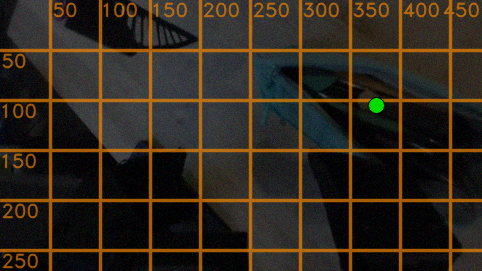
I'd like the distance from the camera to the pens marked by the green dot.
It's 27.0 cm away.
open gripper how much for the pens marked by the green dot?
Probably around 2.0 cm.
